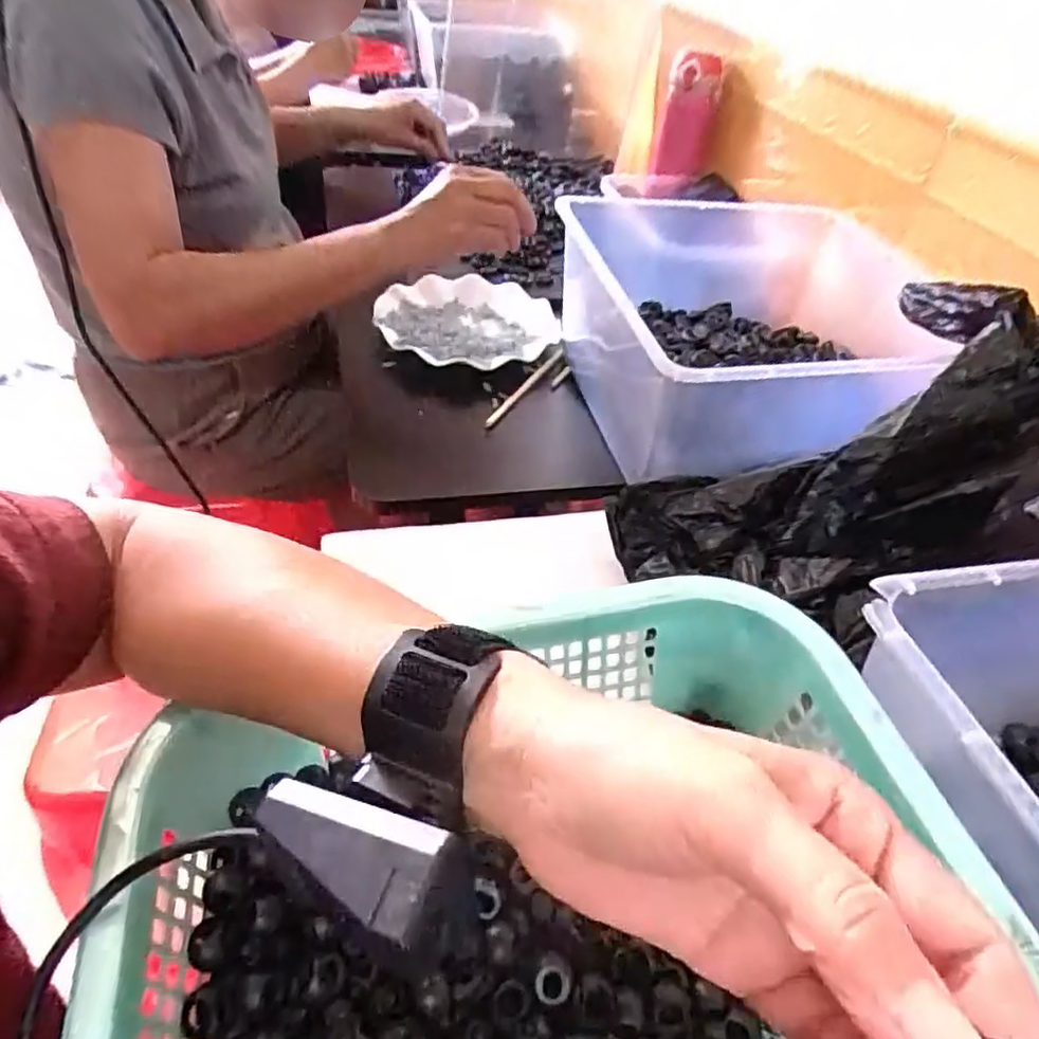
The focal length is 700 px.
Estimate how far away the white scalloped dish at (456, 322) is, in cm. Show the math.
Edge pixels: (372, 311), (561, 330)
Actual size ≈ 19.6 cm
Size in pixels = √((561 − 372)² + (330 − 311)²) = 190 px
Depth = focal length × actual size / size in pixels = 700 × 19.6 / 190 = 72.2 cm
